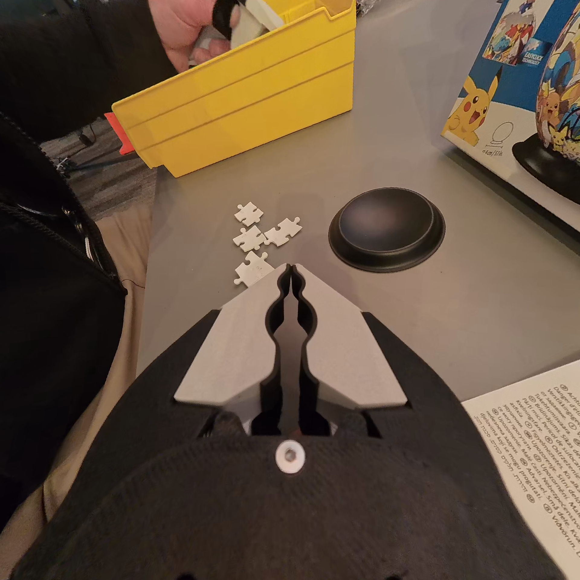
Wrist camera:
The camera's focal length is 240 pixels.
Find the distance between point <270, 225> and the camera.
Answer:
9.8 inches
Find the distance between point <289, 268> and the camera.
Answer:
5.1 inches
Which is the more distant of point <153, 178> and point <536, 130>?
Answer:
point <153, 178>
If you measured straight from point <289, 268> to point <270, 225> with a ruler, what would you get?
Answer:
5.2 inches
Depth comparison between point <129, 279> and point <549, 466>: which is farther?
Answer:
point <129, 279>
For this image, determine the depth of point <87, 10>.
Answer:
11.9 inches
